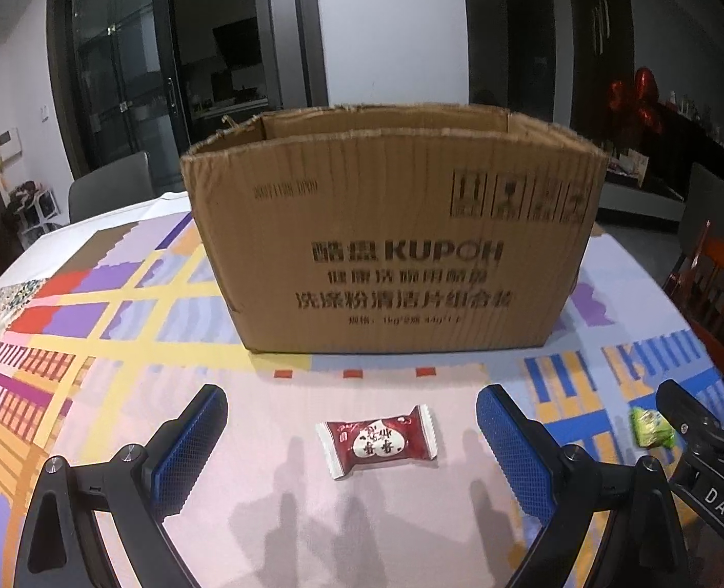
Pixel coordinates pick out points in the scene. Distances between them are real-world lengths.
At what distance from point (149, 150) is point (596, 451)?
193.5 cm

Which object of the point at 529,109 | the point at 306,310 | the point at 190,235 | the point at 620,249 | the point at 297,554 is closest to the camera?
the point at 297,554

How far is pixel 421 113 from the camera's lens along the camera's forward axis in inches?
9.30

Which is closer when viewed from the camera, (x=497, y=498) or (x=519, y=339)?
(x=497, y=498)

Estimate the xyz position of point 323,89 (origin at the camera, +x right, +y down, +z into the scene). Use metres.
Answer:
(-0.151, -0.833, 1.087)

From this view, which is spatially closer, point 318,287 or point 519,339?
point 318,287

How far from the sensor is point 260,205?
0.484ft

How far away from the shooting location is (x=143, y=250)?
1.282 feet

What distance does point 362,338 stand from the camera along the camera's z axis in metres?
0.209

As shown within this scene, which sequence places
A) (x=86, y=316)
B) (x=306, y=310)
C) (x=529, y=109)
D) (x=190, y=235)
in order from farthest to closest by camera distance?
1. (x=529, y=109)
2. (x=190, y=235)
3. (x=86, y=316)
4. (x=306, y=310)

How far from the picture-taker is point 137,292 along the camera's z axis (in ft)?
1.004

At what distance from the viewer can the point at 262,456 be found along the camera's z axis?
165mm

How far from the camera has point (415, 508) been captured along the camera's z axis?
138 mm

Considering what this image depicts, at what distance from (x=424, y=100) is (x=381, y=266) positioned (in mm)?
1258

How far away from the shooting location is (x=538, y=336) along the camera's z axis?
0.666 ft

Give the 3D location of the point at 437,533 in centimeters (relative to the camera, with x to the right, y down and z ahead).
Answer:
(4.0, 12.3, 12.5)

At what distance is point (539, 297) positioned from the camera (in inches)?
7.02

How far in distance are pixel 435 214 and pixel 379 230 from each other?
29mm

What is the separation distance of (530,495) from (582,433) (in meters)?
0.143

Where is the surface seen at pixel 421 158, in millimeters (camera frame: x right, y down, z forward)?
(27, -60, 130)

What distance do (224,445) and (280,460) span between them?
3.9cm

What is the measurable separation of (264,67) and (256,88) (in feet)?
6.827

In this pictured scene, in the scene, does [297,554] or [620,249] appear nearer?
[297,554]
